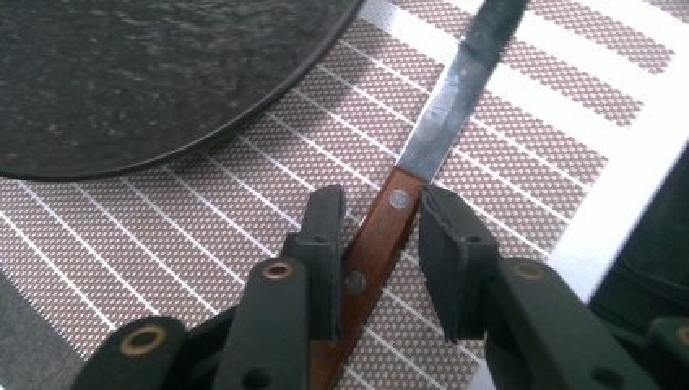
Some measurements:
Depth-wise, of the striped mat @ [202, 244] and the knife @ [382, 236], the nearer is the knife.
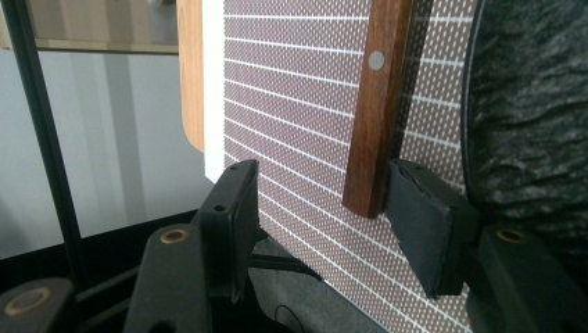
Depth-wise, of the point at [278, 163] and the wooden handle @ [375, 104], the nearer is the wooden handle @ [375, 104].
